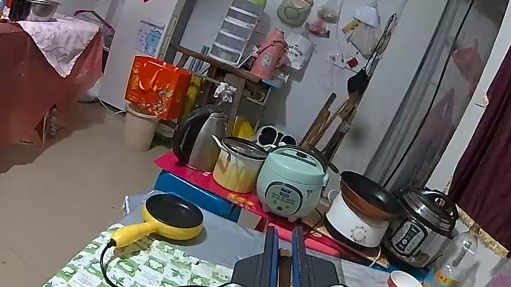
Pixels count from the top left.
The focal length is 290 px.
the yellow electric frying pan at column 171, row 216/the mint-green rice cooker at column 291, row 180 closer to camera = The yellow electric frying pan.
the steel kettle at column 194, row 148_width = 137 mm.
object length the steel kettle at column 194, row 148 = 229 mm.
width (the mint-green rice cooker at column 291, row 180) = 205 mm.
the steel kettle at column 194, row 148 z distance from camera = 986 mm.
